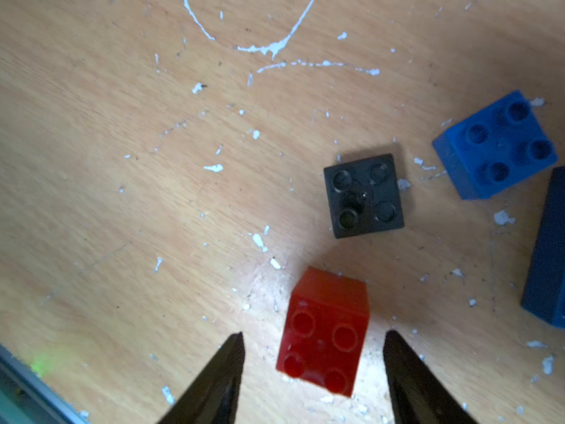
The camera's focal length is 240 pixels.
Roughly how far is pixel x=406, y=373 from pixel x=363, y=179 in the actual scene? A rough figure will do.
7 centimeters
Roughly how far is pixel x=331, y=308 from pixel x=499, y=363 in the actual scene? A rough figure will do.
9 centimeters
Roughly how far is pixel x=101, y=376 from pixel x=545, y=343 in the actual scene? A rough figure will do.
25 centimeters
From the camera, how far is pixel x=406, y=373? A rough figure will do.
7 centimeters
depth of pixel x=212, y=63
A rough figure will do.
14 centimeters
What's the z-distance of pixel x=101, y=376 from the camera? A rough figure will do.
17 centimeters
